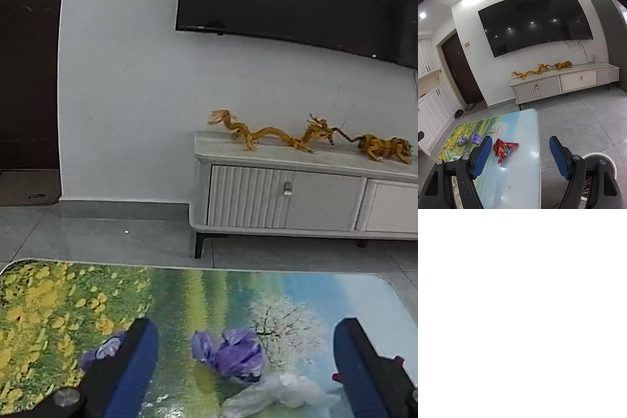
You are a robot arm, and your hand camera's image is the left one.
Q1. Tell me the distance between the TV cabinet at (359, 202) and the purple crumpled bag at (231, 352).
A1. ~1164 millimeters

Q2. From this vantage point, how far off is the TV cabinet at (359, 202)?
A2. 1331 millimeters or so.

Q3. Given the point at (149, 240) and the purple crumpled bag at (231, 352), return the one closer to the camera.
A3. The purple crumpled bag at (231, 352) is nearer.

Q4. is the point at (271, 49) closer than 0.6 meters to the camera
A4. no

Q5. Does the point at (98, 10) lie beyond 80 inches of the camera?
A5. no

